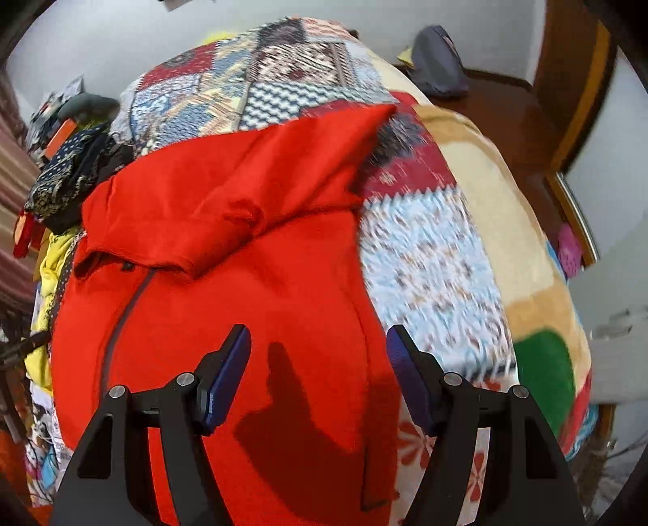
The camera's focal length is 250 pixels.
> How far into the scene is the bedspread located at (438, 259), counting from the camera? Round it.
approx. 0.17 m
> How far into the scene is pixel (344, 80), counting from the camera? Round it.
approx. 0.38 m
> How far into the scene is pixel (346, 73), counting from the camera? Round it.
approx. 0.39 m
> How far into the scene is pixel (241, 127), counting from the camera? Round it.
approx. 0.31 m
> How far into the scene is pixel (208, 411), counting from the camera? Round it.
approx. 0.06 m
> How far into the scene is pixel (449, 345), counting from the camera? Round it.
approx. 0.14 m
